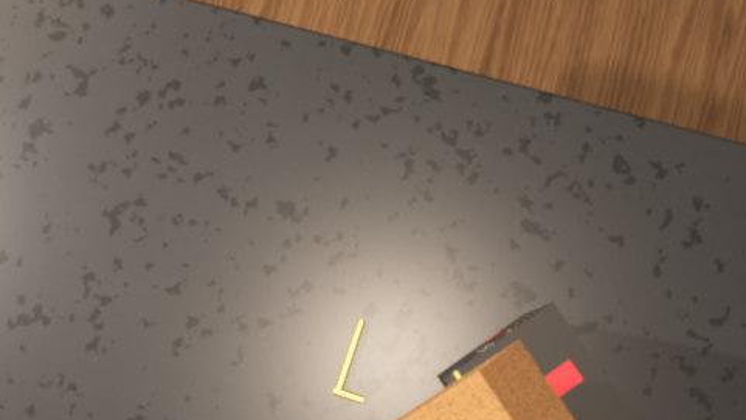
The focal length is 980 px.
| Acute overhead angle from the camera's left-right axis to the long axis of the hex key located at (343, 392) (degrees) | 71 |
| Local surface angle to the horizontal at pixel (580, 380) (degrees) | 0 |
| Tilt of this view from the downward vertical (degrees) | 9 |
